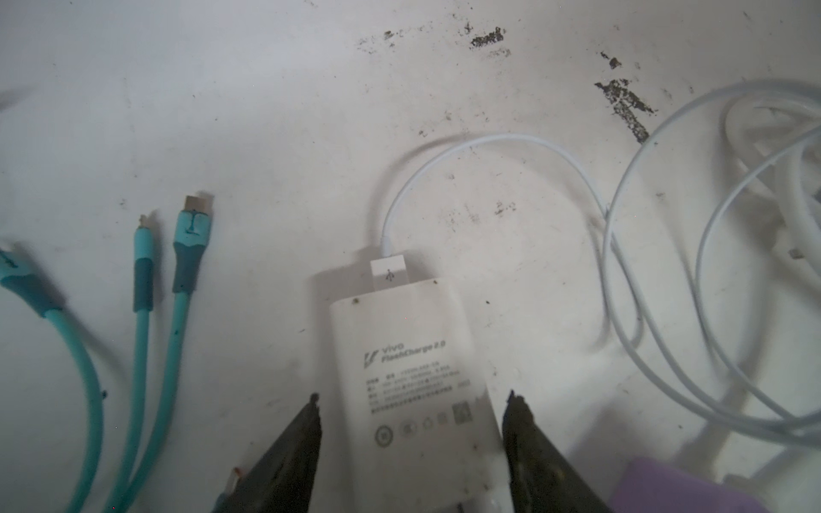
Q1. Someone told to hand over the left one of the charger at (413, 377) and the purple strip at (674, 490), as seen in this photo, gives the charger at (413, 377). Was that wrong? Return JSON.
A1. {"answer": "no"}

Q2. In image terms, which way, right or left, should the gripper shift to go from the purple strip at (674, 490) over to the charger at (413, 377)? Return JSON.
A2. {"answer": "left"}

